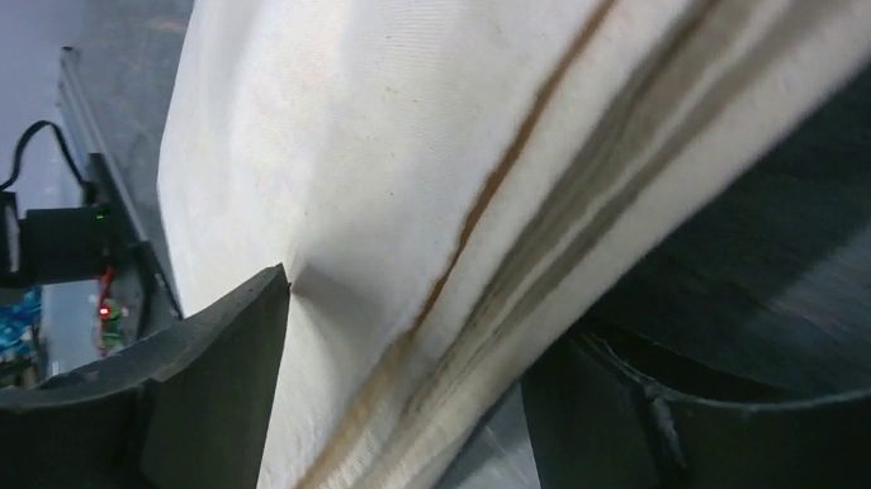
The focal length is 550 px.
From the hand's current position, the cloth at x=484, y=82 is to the right.
